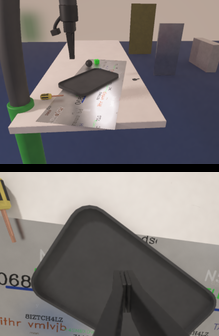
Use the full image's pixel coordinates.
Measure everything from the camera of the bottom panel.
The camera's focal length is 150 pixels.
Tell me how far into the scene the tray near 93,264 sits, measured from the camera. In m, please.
I'd say 0.236 m.
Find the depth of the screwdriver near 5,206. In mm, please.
Around 197 mm.
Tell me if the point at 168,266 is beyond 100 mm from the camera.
Yes
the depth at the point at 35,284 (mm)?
Looks like 238 mm.
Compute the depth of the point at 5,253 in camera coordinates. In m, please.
0.233 m.
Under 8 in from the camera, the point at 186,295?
No
